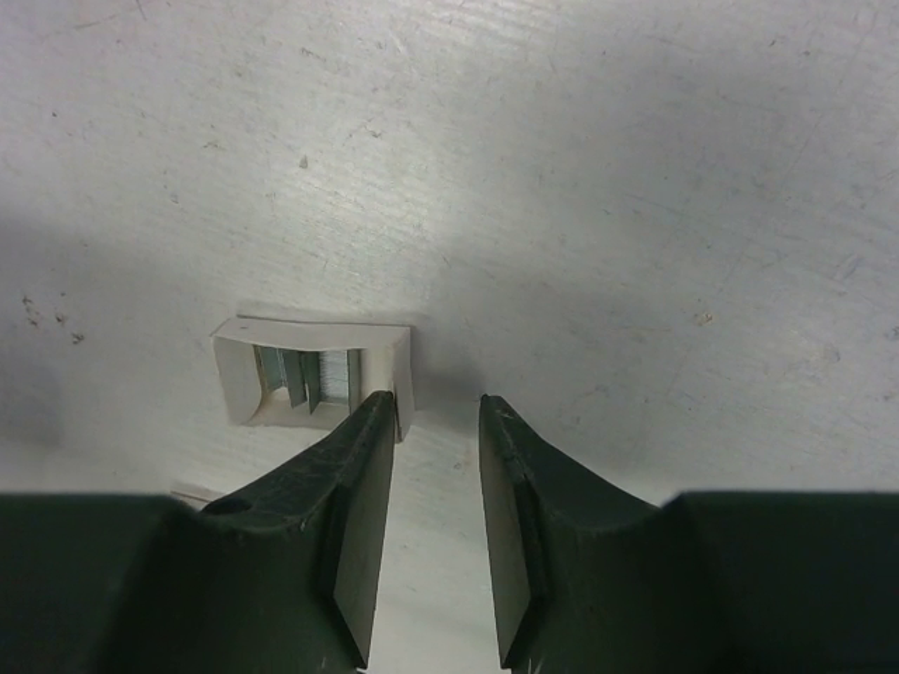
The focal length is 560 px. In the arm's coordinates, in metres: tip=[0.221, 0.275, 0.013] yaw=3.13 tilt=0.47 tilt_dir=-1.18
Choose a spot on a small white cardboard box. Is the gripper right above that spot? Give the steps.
Small white cardboard box: at (382, 344)
Going straight down, the gripper lands at: (442, 386)
Error right in the image ~ -0.015 m
Error up in the image ~ 0.015 m
Image right, in the arm's axes = (cos(yaw), sin(yaw)) = (cos(3.13), sin(3.13)) = (-1.000, 0.012)
Image up, in the arm's axes = (-sin(yaw), cos(yaw)) = (-0.012, -1.000)
Move = error right * image right + error up * image up = -0.015 * (-1.000, 0.012) + 0.015 * (-0.012, -1.000) = (0.015, -0.015) m
New position = tip + move = (0.221, 0.275) + (0.015, -0.015) = (0.236, 0.260) m
Length of the move = sqrt(0.015**2 + (-0.015)**2) = 0.021 m
Lined up (within 0.02 m)? 0.021 >= 0.02, so no
